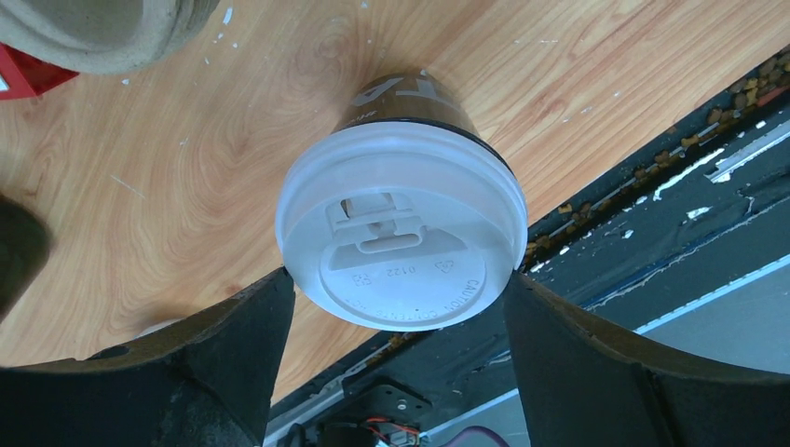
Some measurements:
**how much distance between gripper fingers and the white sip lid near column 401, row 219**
approximately 3.4 cm

